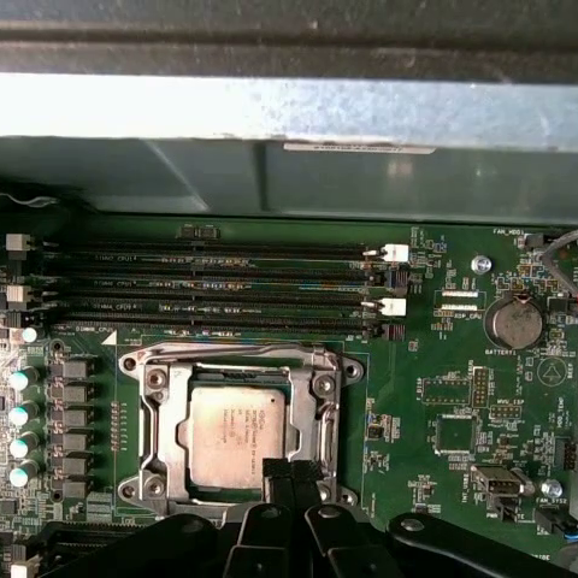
direct distance the coin battery at pixel column 512, row 323–the cpu at pixel column 234, row 434:
12.2 centimeters.
required jaw opening for the coin battery at pixel column 512, row 323:
2.3 centimeters.
camera-to-cover at pixel column 174, row 418 distance:
19.7 centimeters.
